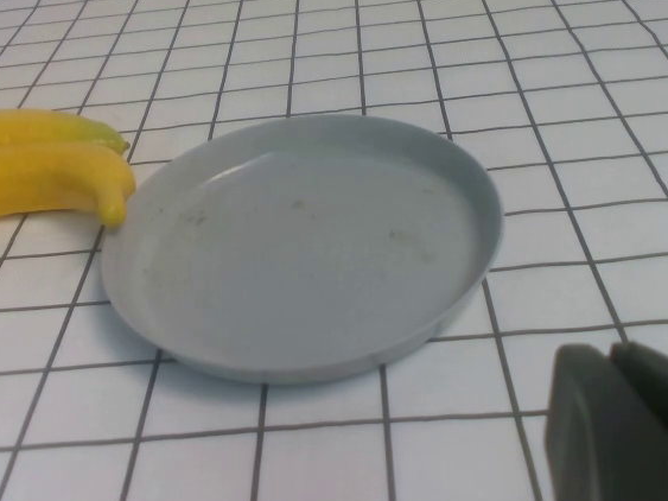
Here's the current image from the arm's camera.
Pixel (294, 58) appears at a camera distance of 0.529 m.
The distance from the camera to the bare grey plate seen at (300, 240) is 0.362 m.
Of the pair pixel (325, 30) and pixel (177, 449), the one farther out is pixel (325, 30).
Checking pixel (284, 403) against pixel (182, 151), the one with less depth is pixel (284, 403).
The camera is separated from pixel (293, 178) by 0.404 m.
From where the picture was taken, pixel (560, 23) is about 0.519 m away.
